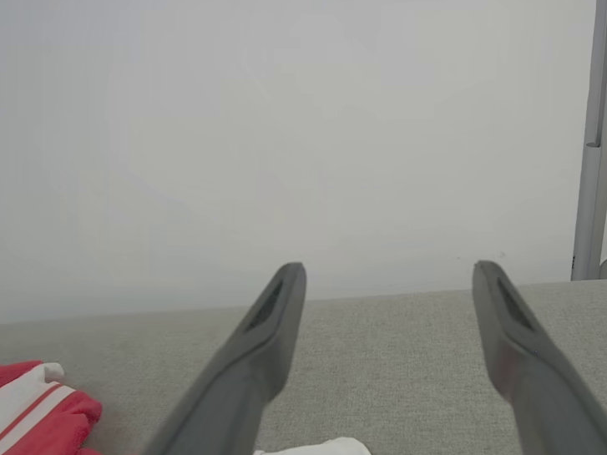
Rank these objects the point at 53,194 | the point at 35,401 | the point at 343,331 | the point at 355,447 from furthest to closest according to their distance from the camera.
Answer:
the point at 53,194, the point at 343,331, the point at 35,401, the point at 355,447

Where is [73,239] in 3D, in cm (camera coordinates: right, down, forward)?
(-32.5, 1.5, 66.2)

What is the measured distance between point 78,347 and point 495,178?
1.755ft

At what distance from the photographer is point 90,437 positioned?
14.53 inches

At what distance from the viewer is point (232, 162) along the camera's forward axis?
1.881 ft

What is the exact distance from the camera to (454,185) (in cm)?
53.7

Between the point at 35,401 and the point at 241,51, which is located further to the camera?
the point at 241,51

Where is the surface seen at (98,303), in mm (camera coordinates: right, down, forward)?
(-309, 115, 708)

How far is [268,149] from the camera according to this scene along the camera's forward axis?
0.557 m

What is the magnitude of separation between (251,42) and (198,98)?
98 mm

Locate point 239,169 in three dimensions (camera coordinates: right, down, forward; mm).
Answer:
(-84, -77, 576)

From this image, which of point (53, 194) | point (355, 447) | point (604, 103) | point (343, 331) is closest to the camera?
point (355, 447)

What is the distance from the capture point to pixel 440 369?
34.4cm

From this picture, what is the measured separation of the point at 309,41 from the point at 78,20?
274mm

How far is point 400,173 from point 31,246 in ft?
1.797

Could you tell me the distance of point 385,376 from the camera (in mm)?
351

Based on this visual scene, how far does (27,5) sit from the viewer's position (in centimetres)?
52.9

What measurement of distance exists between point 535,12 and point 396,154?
0.774ft

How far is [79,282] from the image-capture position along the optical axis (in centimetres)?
69.6

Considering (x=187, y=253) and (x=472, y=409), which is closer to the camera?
(x=472, y=409)

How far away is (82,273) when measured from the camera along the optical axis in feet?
2.257

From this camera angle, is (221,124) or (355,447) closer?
(355,447)

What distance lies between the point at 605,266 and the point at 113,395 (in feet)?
2.264
